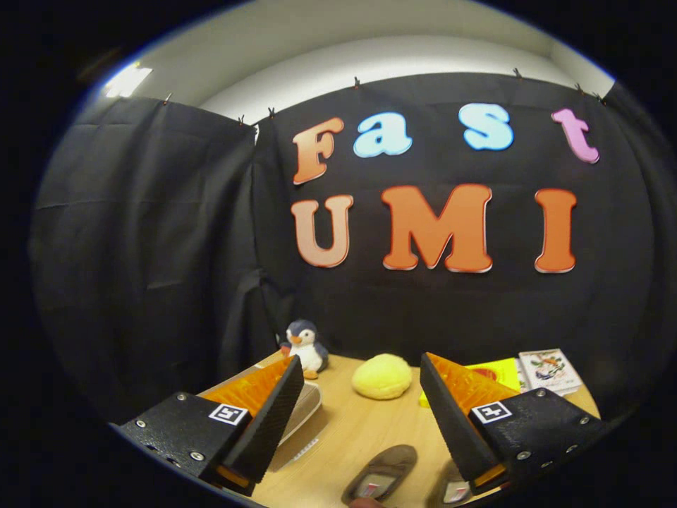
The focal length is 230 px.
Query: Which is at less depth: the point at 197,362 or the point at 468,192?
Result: the point at 468,192
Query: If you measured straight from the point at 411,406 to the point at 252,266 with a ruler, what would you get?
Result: approximately 100.5 centimetres
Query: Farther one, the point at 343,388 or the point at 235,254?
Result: the point at 235,254
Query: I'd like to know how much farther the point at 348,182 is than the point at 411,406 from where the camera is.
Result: approximately 44.6 centimetres
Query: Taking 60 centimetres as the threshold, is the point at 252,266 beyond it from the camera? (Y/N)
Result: Y
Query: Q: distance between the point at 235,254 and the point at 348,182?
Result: approximately 68.3 centimetres
